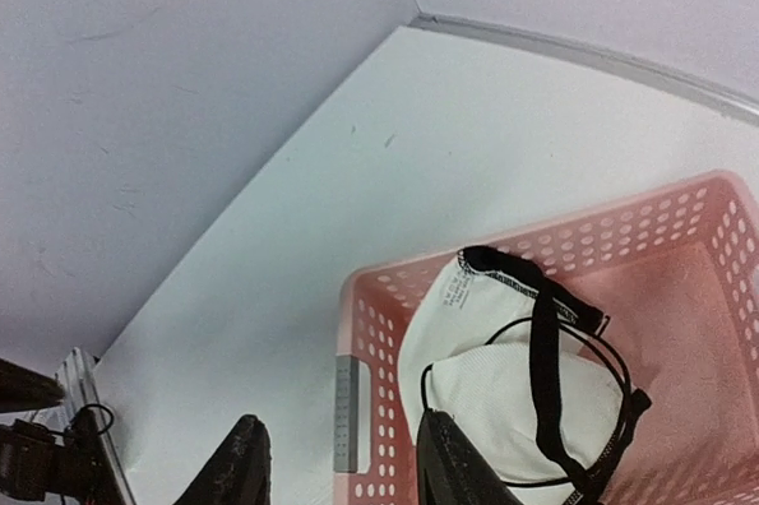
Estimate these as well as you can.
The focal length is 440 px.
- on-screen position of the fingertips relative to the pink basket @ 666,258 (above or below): Below
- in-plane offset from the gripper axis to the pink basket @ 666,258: 252 millimetres to the right; 65 millimetres down
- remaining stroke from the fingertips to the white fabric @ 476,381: 122 millimetres
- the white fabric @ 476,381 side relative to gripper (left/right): Right
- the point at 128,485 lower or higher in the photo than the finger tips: Lower
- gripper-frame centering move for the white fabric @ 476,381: 85 millimetres to the right; 122 millimetres down
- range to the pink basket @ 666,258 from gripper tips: 311 millimetres
